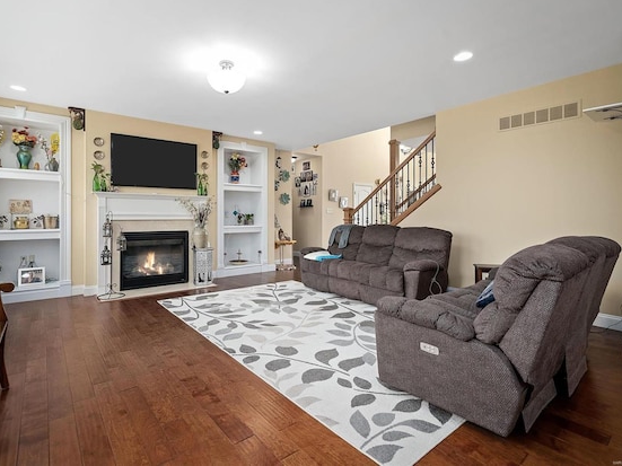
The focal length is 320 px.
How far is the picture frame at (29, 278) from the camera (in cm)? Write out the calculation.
Edge pixels: (17, 277), (45, 277)
Real size ≈ 40.1 cm
Size in pixels = 45 − 17 = 28 px
Distance from the camera = focal length × real size ÷ size in pixels = 320 × 40.1 ÷ 28 = 458.3 cm
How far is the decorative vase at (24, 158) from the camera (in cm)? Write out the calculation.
Edge pixels: (25, 144), (22, 169)
Real size ≈ 34.4 cm
Size in pixels = √((25 − 22)² + (169 − 144)²) = 25 px
Distance from the camera = focal length × real size ÷ size in pixels = 320 × 34.4 ÷ 25 = 440.3 cm
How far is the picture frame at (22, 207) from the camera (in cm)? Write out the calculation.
Edge pixels: (9, 207), (32, 207)
Real size ≈ 34.6 cm
Size in pixels = 32 − 9 = 23 px
Distance from the camera = focal length × real size ÷ size in pixels = 320 × 34.6 ÷ 23 = 481.4 cm
